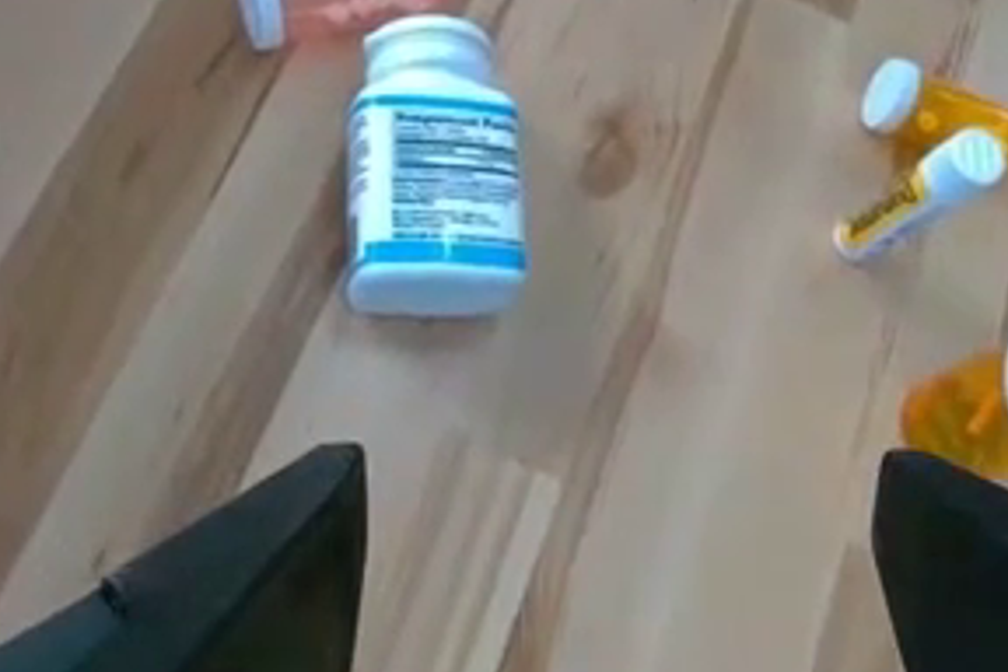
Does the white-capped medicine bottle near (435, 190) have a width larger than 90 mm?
No.
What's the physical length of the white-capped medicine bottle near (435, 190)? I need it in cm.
It's about 8.8 cm long.
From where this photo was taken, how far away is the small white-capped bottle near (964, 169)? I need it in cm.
Roughly 33.4 cm from the viewpoint.
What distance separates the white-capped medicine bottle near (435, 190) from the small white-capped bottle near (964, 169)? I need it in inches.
Around 6.1 in.
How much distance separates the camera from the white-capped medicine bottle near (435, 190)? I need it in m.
Maybe 0.320 m.
